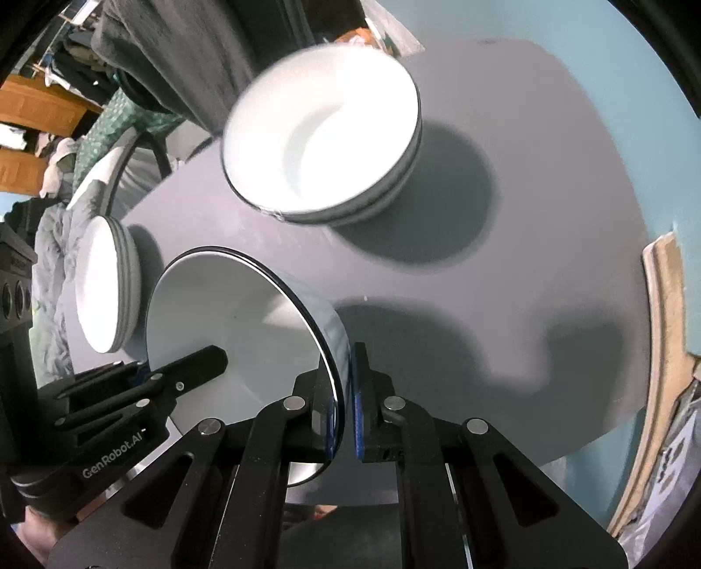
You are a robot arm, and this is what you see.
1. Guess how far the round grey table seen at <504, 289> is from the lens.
6.5 in.
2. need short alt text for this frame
Gripper holding a white dark-rimmed container
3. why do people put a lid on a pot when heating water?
It traps heat and steam, so the water boils sooner.
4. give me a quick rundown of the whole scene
A black gripper is at a grey tabletop with white, dark-rimmed bowl-like containers and a stack of white dishes on it. Clothes and bedding are piled up in the background on the left, and there's a light blue surface on the right.
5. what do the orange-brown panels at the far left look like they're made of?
They look like wood.
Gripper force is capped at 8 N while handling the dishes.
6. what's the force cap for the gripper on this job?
8 N
